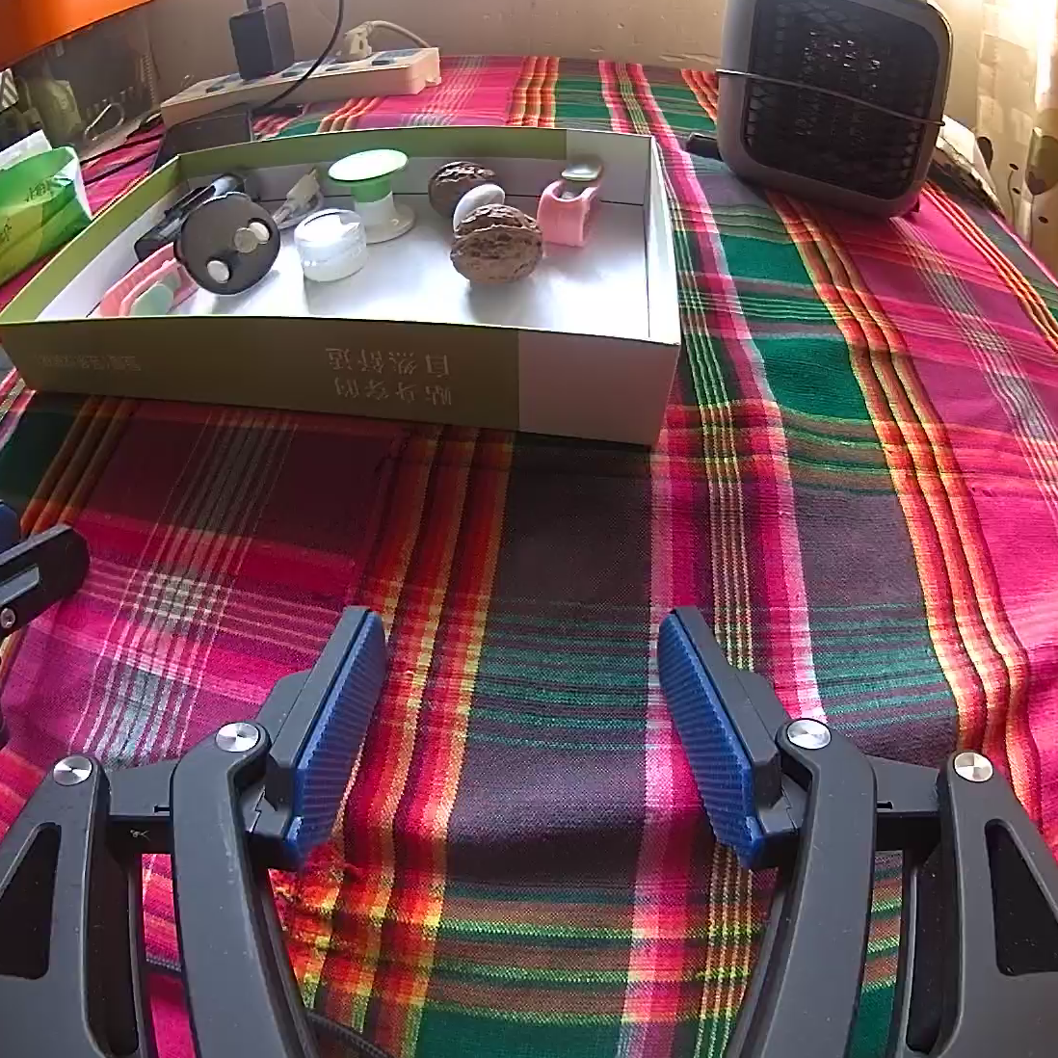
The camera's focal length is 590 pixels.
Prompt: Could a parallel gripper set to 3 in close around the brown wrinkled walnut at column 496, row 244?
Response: Yep

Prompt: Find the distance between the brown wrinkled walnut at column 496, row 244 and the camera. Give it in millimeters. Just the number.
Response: 186

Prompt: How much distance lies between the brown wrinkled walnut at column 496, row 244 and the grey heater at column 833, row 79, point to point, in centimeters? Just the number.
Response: 19.2

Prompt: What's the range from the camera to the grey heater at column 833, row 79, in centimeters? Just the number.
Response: 20.5

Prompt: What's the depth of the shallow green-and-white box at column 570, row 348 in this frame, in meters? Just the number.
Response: 0.139

